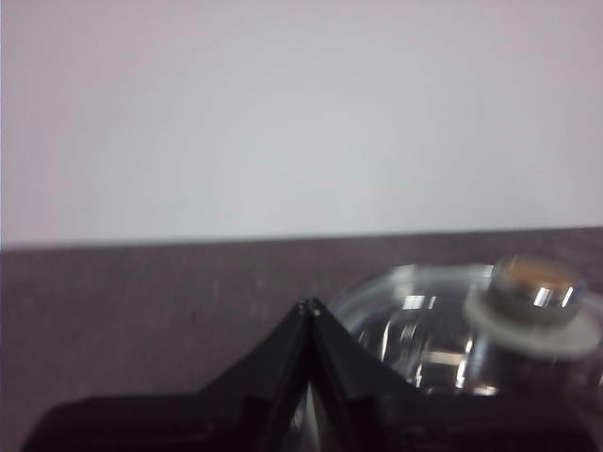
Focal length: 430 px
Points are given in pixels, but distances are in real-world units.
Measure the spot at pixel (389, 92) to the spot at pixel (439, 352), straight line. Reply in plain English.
A straight line from the spot at pixel (389, 92) to the spot at pixel (439, 352) would be 54.9 centimetres long.

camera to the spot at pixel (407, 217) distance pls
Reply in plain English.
The spot at pixel (407, 217) has a depth from the camera of 87.6 centimetres.

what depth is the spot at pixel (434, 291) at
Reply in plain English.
The depth at the spot at pixel (434, 291) is 35.3 centimetres.

